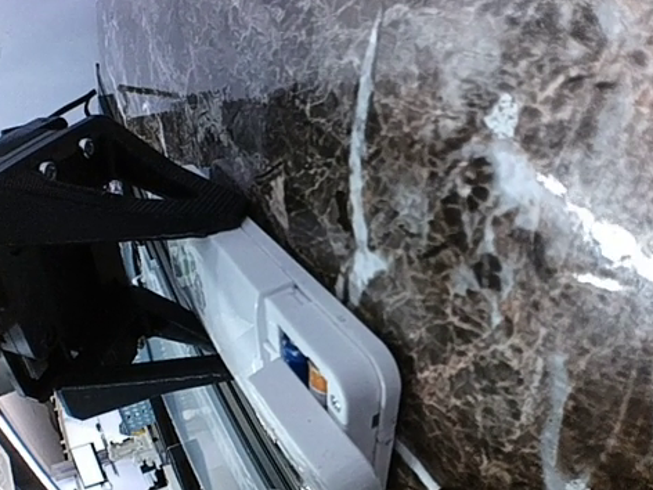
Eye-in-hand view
* **depth of the spot at pixel (383, 370):** 3.5 inches
* **real distance the spot at pixel (252, 391) to the spot at pixel (383, 370):** 1.4 inches
* **depth reading for the spot at pixel (26, 83):** 22.4 inches
* **distance to the spot at pixel (458, 287) minus distance to the spot at pixel (638, 219):** 1.1 inches
* **the spot at pixel (26, 83) → the spot at pixel (400, 292) length:** 27.7 inches
